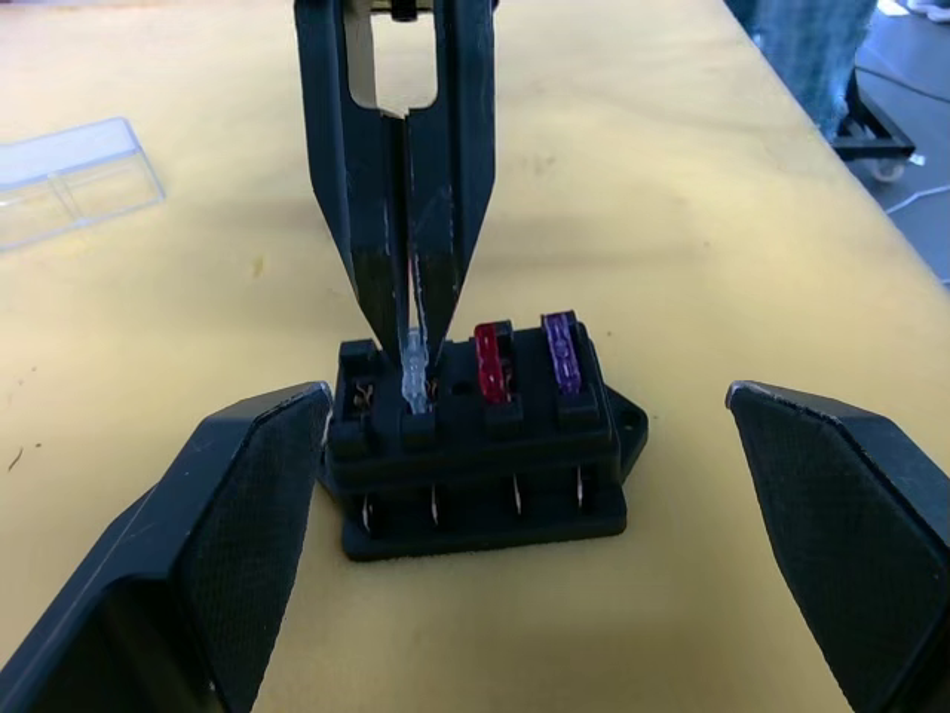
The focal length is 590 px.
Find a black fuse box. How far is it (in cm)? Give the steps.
Location: (469, 474)
Endpoints: (471, 339), (494, 547)
Span in the image = √((494 - 471)² + (547 - 339)²) = 209 px
Real span ≈ 4.6 cm
Depth = focal length × real span / span in the image = 590 × 4.6 / 209 = 13.0 cm
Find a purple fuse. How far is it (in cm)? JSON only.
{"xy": [555, 326], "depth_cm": 13.0}
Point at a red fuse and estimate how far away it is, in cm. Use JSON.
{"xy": [493, 385], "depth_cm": 12.1}
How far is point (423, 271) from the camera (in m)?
0.111
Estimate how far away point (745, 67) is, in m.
0.295
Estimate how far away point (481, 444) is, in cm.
11.8
